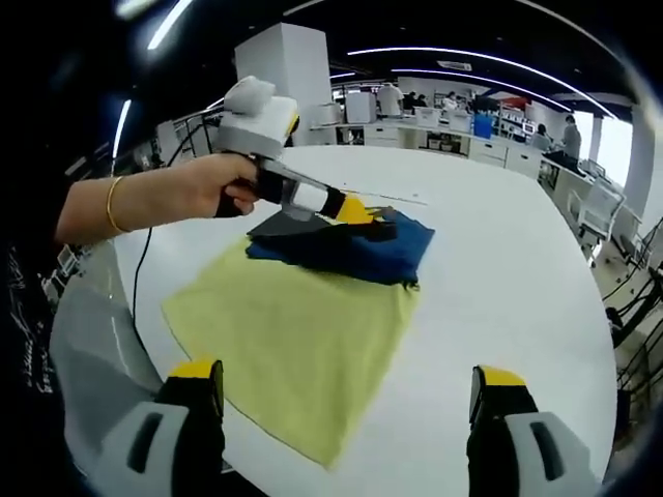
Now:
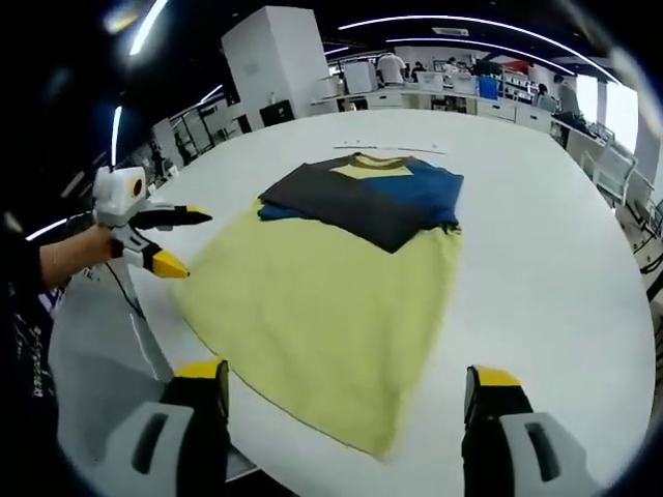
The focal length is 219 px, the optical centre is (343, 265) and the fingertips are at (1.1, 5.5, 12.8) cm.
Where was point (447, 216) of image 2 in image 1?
[409, 274]
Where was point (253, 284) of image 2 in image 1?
[237, 317]
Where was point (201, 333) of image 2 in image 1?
[187, 349]
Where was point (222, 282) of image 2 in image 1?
[209, 309]
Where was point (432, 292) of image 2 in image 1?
[383, 342]
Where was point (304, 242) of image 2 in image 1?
[283, 284]
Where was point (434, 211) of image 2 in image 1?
[399, 267]
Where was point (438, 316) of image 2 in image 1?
[384, 362]
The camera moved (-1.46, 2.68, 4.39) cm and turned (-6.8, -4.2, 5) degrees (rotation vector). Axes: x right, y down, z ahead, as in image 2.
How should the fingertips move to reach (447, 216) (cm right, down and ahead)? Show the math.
Match in image 1: (409, 274)
Lens distortion: too large to triangulate
Depth ≈ 23.4 cm
Right of the camera ≈ 12.2 cm
Down from the camera ≈ -5.7 cm
Offset = (right, down, depth) - fingertips = (12.2, -5.7, 23.4) - (1.1, 5.5, 12.8) = (11.1, -11.2, 10.6) cm
Would closing now pinch that exact spot? no
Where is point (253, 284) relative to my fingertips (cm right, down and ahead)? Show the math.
Match in image 1: (237, 317)
Lens distortion: too large to triangulate
Depth ≈ 23.7 cm
Right of the camera ≈ -10.4 cm
Down from the camera ≈ 2.2 cm
Offset = (right, down, depth) - fingertips = (-10.4, 2.2, 23.7) - (1.1, 5.5, 12.8) = (-11.5, -3.3, 10.9) cm
Would closing now pinch that exact spot? no
